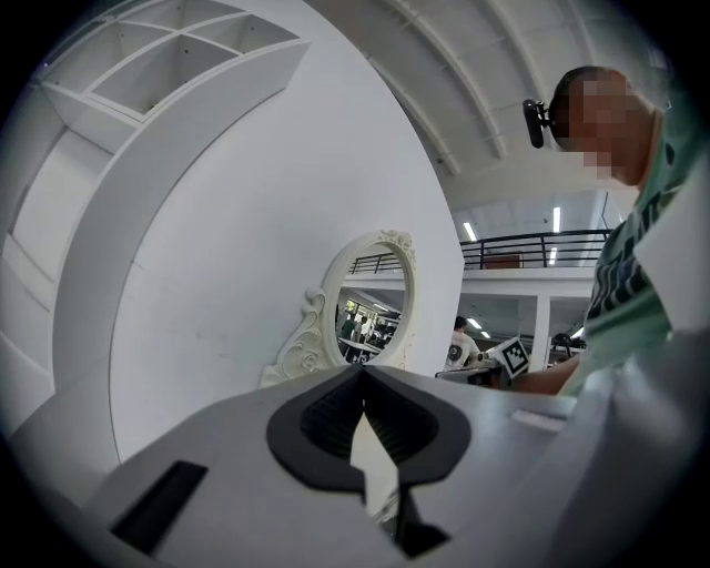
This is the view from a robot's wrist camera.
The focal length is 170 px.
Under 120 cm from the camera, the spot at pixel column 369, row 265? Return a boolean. True
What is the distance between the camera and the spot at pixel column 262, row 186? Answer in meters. 0.447 m.
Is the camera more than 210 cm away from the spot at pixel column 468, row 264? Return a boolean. True
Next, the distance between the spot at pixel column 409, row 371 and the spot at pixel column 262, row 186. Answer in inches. 44.1 in.
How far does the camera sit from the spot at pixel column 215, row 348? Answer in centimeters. 37.3 cm.
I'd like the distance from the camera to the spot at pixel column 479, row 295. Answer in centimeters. 289.7 cm.
